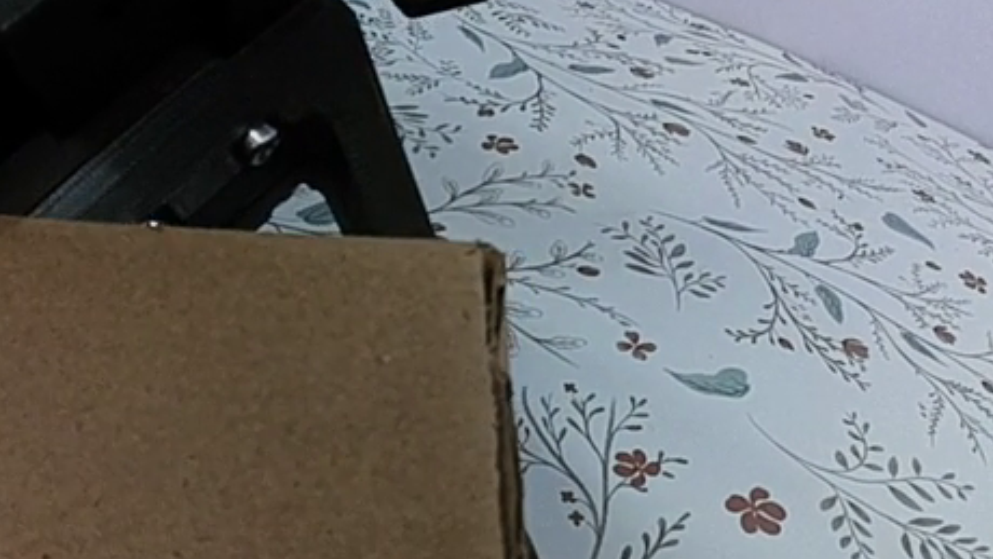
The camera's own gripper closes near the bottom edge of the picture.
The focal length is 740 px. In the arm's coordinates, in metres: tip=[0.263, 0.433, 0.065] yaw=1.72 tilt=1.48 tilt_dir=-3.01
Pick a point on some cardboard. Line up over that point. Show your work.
Cardboard: at (80, 458)
Going straight down, the gripper lands at: (469, 553)
Error right in the picture ~ -0.039 m
Error up in the picture ~ -0.019 m (measured in the arm's xy plane; from this camera angle, the point appears above the landing spot)
Picture right, in the arm's axes = (cos(yaw), sin(yaw)) = (cos(1.72), sin(1.72)) = (-0.149, 0.989)
Picture up, in the arm's axes = (-sin(yaw), cos(yaw)) = (-0.989, -0.149)
Move = error right * picture right + error up * picture up = -0.039 * (-0.149, 0.989) + (-0.019) * (-0.989, -0.149) = (0.025, -0.036) m
Goal = tip + move = (0.263, 0.433) + (0.025, -0.036) = (0.288, 0.397) m
Distance to move = sqrt(0.025**2 + (-0.036)**2) = 0.044 m
Lined up before the move (within 0.02 m)? 0.044 >= 0.02, so no
